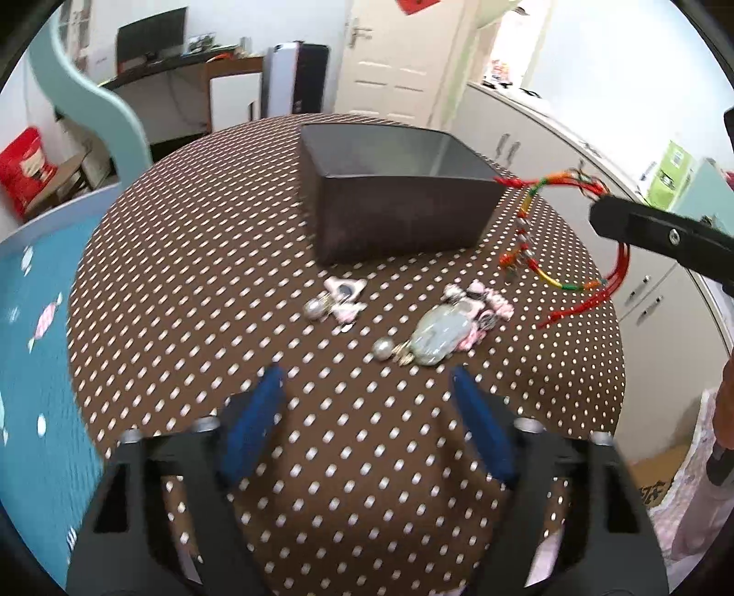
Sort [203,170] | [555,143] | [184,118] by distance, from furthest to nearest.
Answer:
1. [184,118]
2. [555,143]
3. [203,170]

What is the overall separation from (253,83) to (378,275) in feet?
4.82

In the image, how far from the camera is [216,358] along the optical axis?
13.3cm

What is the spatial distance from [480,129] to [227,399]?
131.5 centimetres

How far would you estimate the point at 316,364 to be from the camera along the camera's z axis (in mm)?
143

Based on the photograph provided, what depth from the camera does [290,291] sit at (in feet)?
0.56

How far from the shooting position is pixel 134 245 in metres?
0.17

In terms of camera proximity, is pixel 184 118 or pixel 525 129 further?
pixel 184 118

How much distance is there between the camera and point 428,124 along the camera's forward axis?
2047mm

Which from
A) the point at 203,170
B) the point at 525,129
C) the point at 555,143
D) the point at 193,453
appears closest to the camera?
the point at 193,453

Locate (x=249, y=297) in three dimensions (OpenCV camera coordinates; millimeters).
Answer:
(-71, 1, 160)

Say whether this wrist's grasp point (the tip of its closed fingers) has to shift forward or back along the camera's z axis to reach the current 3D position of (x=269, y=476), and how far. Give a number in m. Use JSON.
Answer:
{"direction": "back", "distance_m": 0.028}

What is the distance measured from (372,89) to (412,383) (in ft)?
7.23

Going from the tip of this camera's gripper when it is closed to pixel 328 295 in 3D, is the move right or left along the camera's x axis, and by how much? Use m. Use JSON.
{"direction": "left", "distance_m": 0.023}

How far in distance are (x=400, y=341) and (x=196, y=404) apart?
11.9 centimetres

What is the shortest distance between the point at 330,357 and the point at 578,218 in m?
0.96

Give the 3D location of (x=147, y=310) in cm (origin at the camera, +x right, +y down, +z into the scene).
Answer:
(-14.0, 0.9, 13.9)

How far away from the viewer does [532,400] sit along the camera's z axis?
0.489 ft

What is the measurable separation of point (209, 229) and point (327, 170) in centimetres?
11.1

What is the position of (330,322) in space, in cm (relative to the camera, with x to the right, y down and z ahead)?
(-2.1, 1.5, 16.1)

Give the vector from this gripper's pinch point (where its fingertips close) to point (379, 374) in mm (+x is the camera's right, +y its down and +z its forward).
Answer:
(7, 7, 16)

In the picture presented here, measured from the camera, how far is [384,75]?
160.4cm

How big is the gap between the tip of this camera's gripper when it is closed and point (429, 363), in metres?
0.04

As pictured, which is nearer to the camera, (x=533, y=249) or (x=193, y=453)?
(x=193, y=453)

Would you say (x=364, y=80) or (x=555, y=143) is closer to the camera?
(x=555, y=143)

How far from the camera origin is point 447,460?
0.398ft

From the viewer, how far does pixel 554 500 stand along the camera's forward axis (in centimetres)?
10.5
